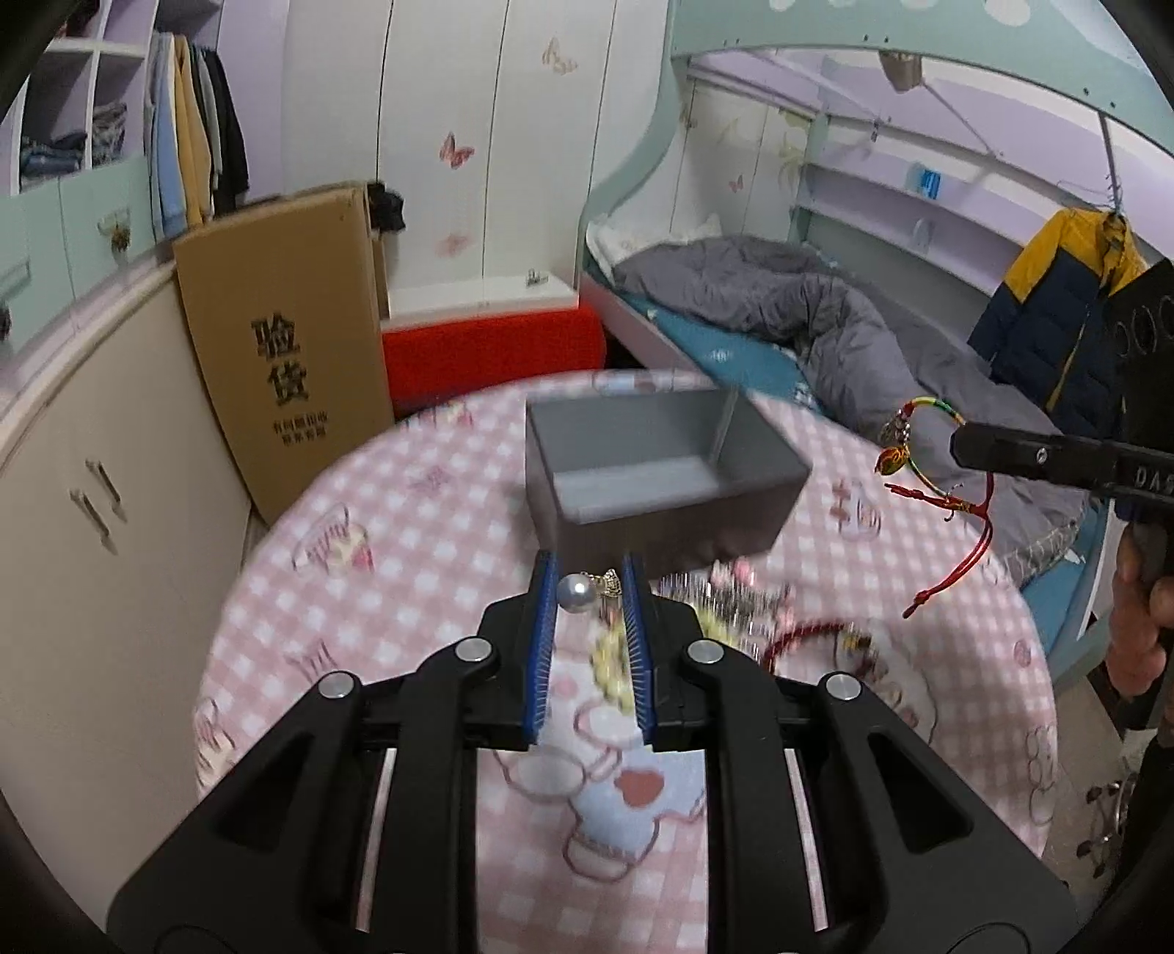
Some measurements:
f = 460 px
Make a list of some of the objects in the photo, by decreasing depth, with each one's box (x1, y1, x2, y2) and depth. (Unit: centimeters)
1. red cushion: [382, 303, 606, 413]; 134.7 cm
2. gray blanket: [614, 236, 1087, 586]; 84.8 cm
3. brown cardboard box: [174, 185, 393, 524]; 75.2 cm
4. gray storage box: [525, 389, 810, 578]; 30.7 cm

